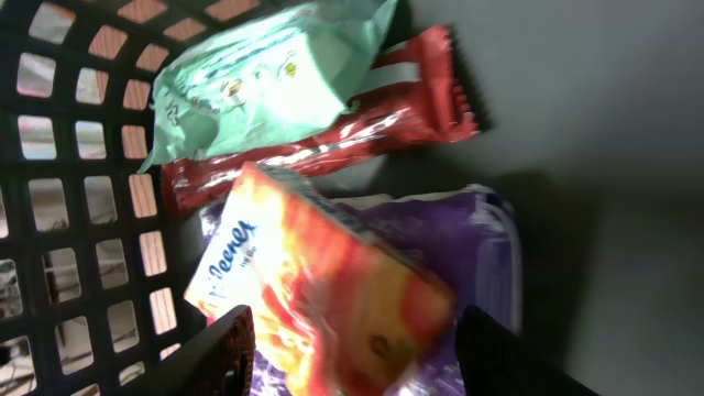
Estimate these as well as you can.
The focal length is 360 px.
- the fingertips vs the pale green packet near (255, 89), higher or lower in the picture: lower
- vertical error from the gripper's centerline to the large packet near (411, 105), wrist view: up by 4 centimetres
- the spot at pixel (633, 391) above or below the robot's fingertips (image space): below
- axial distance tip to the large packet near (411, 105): 8 centimetres
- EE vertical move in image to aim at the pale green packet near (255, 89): up
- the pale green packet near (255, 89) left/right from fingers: left by 4 centimetres
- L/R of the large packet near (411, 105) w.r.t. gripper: right
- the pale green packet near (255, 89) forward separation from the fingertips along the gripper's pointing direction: 8 centimetres
